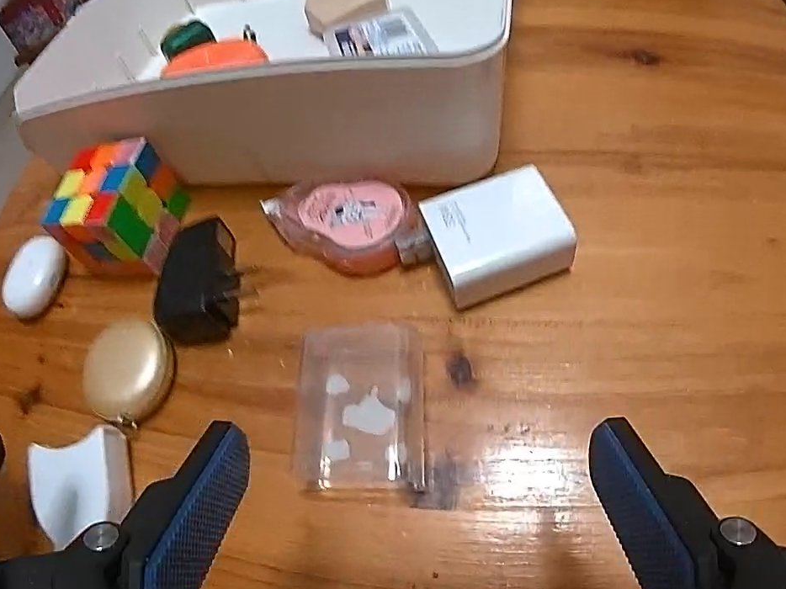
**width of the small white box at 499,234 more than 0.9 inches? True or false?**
True

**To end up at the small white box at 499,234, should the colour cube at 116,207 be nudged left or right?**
Right

